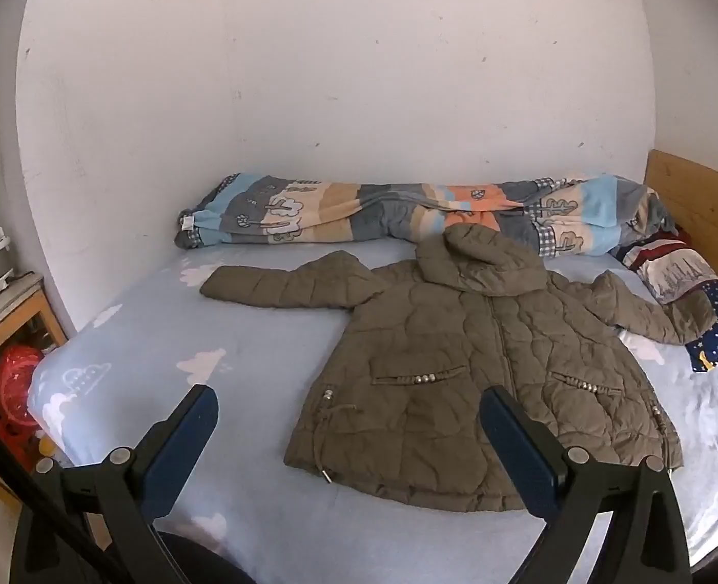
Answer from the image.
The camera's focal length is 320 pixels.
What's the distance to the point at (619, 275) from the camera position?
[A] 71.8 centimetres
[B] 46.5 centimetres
[A]

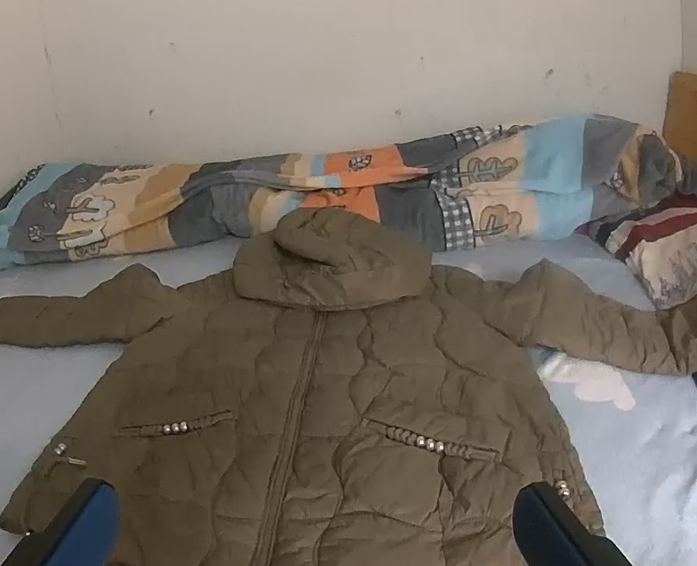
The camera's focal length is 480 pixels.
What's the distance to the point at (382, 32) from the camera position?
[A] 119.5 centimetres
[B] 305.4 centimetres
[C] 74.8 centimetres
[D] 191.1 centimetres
[A]

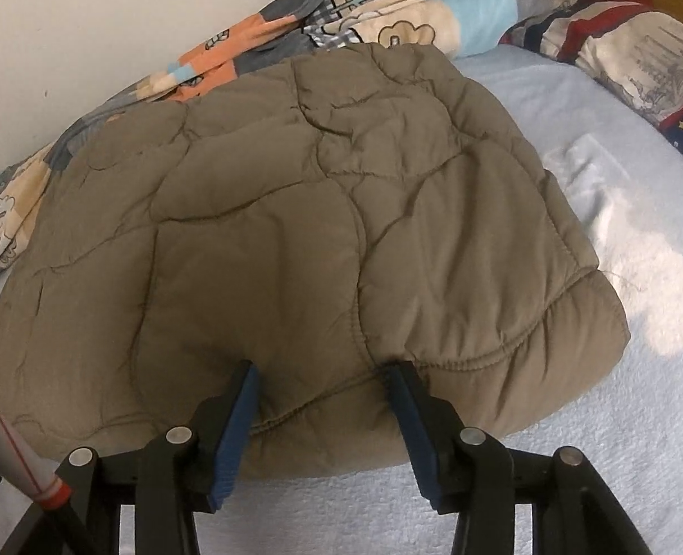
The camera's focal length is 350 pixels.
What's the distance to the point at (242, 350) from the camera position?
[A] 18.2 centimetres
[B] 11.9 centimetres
[B]

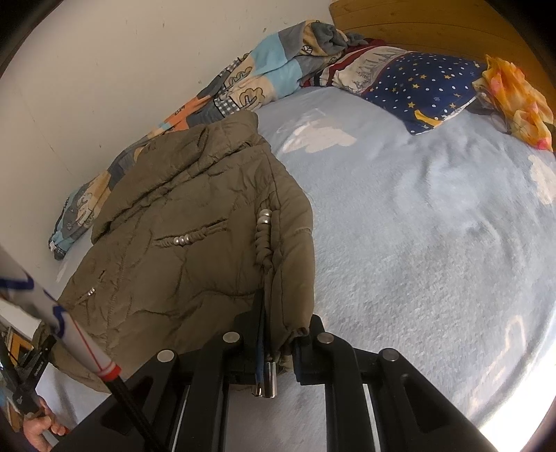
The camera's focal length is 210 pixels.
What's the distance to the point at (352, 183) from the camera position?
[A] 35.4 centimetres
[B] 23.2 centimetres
[B]

